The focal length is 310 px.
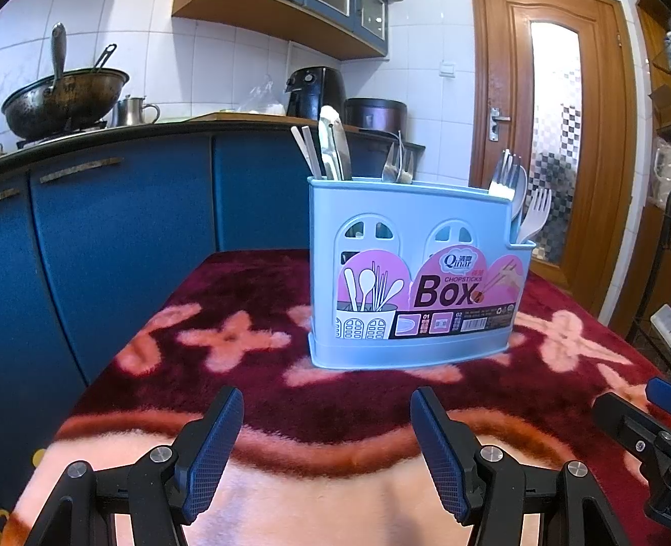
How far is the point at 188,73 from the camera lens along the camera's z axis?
897 mm

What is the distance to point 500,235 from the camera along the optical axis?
212 mm

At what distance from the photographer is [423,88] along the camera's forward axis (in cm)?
141.2

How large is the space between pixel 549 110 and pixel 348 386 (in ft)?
5.32

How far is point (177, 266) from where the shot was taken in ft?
1.92

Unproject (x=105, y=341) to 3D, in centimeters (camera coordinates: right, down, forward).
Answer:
(-43.4, 11.6, 46.3)

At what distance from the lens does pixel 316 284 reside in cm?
21.9

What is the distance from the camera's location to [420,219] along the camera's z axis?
0.20 metres

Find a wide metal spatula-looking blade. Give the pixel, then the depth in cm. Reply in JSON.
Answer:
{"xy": [329, 144], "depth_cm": 24.1}

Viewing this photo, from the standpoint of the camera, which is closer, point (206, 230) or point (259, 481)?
point (259, 481)

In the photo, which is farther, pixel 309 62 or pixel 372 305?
pixel 309 62

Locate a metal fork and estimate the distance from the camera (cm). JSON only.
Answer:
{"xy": [503, 175], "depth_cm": 25.1}

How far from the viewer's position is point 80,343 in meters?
0.42

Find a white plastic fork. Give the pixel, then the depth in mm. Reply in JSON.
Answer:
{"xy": [536, 213], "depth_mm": 248}

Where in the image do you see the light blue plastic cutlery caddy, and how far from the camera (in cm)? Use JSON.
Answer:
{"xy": [417, 277], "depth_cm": 20.9}

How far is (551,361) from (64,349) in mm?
702

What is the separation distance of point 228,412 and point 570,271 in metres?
1.70

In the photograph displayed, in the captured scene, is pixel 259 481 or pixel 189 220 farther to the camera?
pixel 189 220

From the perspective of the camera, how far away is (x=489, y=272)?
22.1 cm

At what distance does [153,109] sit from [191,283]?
75.4 cm

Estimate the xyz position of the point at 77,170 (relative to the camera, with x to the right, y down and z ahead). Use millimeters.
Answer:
(-402, -178, 351)

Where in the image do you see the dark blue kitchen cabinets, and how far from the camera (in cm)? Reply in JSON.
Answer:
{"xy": [107, 246], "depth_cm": 44.2}
